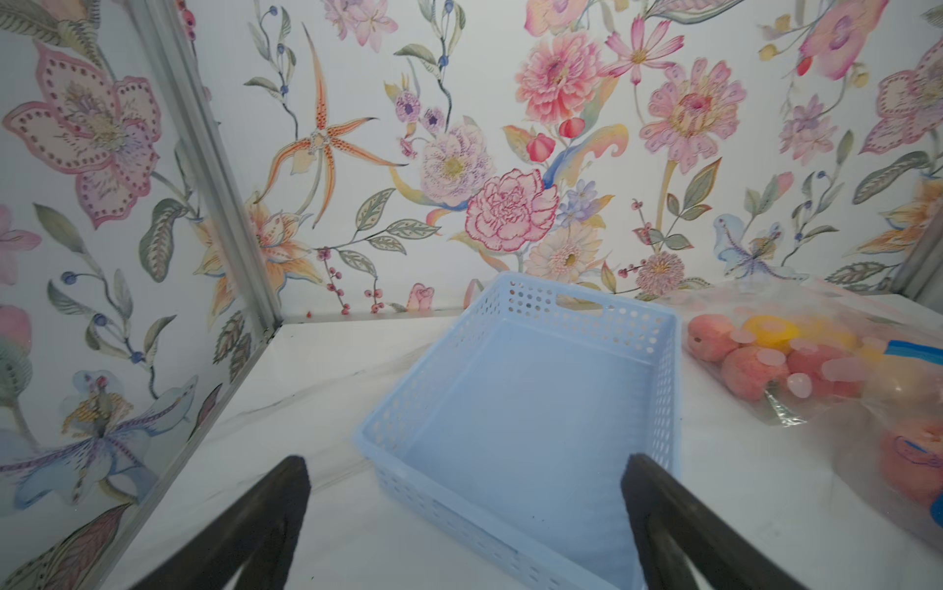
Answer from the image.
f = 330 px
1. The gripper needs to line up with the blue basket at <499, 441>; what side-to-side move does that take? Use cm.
Right by 3.6cm.
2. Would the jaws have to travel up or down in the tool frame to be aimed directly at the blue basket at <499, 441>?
Down.
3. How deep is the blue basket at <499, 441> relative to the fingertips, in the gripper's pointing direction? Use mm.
About 194mm.
